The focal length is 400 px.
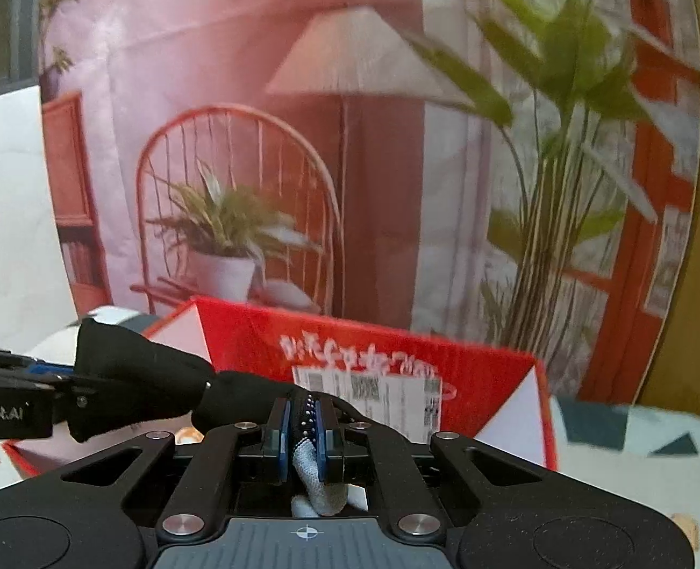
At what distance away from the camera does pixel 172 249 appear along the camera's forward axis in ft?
2.350

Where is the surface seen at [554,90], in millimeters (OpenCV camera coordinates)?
(260, -243, 414)

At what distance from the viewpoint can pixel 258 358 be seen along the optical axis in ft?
1.175

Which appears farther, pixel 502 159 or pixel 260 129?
pixel 260 129

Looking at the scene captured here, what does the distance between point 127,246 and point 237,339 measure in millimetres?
559

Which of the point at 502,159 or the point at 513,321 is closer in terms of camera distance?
the point at 502,159

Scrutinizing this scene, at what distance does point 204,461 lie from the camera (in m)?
0.071

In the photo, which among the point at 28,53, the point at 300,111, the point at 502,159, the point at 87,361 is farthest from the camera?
the point at 28,53

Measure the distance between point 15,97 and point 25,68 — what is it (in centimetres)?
25.7

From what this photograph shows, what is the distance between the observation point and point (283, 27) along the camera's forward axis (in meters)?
0.489

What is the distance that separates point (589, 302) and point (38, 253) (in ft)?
4.452

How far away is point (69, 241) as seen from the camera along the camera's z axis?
2.737 ft

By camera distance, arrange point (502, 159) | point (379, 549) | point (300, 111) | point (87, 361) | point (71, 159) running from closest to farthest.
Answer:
point (379, 549), point (87, 361), point (502, 159), point (300, 111), point (71, 159)

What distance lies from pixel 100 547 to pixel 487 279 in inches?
22.05

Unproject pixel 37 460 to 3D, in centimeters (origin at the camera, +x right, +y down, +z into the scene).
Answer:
(-19.0, 10.6, 17.4)

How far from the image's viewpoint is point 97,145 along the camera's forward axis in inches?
27.09

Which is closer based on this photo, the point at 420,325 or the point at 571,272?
the point at 571,272

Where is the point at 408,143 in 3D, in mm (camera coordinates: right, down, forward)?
(81, -187, 509)

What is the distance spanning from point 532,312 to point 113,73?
2.784ft

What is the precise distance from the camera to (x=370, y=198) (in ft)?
1.833

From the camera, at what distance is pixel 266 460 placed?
0.083 m

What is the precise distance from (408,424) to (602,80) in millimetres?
466

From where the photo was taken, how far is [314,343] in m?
0.334
